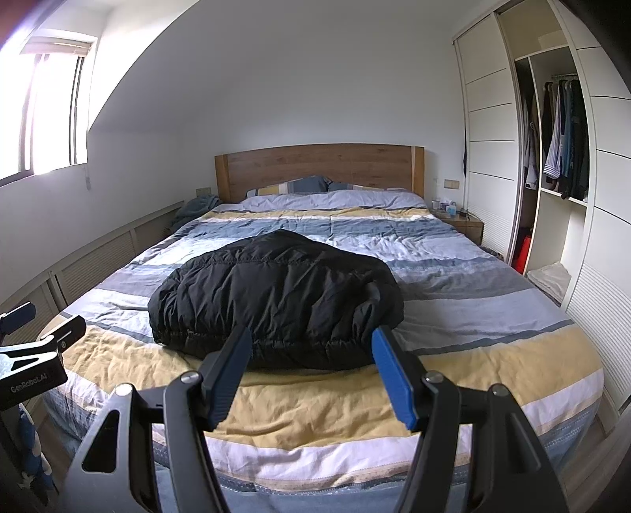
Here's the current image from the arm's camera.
Give me the depth of the spot at x=433, y=171. Report lengths in metres. Number only. Answer: 1.87
Which has the larger depth value, the spot at x=499, y=204 or the bedside table @ x=462, y=225? Answer: bedside table @ x=462, y=225
Of the spot at x=389, y=438 and the spot at x=296, y=100, which is a longer way from the camera? Answer: spot at x=296, y=100
How much distance separates the camera from the spot at x=199, y=71 (metres)? Number only. Answer: 1.55
Checking: how far is the spot at x=335, y=143 from my camera right now (metres)? Number only. Answer: 1.85
i need the depth for the spot at x=486, y=227
Report lengths in metres. Number only. Answer: 1.63
